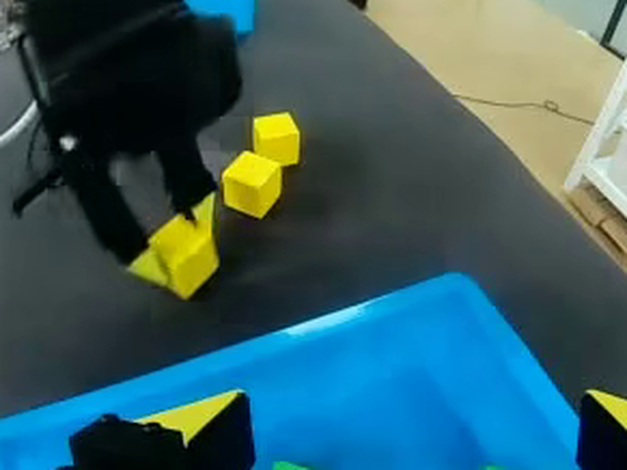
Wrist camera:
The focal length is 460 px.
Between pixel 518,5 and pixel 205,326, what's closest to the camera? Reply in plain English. It looks like pixel 205,326 is nearer.
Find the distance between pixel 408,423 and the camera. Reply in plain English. Depth: 215 mm.
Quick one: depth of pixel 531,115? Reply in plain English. Pixel 531,115 sits about 1595 mm away.
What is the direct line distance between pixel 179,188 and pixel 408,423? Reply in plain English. It's about 178 mm.
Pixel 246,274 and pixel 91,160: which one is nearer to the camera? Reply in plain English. Pixel 91,160 is the nearer one.
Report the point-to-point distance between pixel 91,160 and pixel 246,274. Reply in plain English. Close to 136 mm.
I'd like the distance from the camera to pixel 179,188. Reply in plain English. 256 mm, roughly.
